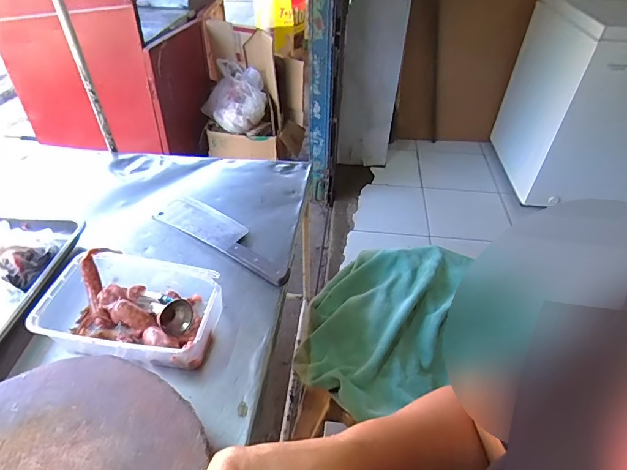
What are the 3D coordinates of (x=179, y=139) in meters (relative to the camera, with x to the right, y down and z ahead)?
(-0.617, -0.442, 1.833)

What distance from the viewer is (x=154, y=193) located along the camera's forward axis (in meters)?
0.92

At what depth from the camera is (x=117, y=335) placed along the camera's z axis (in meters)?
0.62

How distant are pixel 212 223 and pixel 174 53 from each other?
1235 mm

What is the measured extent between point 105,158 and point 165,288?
0.57 meters

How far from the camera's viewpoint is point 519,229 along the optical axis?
189.6 cm

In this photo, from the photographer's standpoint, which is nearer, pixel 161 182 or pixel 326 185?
pixel 161 182

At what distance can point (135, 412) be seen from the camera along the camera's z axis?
1.479 ft

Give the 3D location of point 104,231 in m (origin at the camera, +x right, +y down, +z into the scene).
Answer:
(-0.432, -0.007, 0.822)

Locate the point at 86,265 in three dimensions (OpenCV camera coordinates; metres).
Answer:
(-0.372, 0.051, 0.652)

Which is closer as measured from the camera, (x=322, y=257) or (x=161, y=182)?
(x=161, y=182)

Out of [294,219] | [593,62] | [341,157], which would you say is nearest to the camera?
[294,219]

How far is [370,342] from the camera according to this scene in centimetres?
74.2

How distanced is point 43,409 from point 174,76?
5.164 ft

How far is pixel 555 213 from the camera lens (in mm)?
1842

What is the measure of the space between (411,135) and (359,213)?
3.237ft

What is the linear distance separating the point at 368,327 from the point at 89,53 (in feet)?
4.55

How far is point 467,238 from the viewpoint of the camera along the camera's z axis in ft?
6.15

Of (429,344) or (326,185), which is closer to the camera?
(429,344)

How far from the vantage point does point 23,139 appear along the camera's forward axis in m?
2.37

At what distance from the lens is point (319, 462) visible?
0.886ft

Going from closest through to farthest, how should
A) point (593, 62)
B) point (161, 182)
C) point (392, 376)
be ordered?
point (392, 376) < point (161, 182) < point (593, 62)

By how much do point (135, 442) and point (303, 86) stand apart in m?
1.59
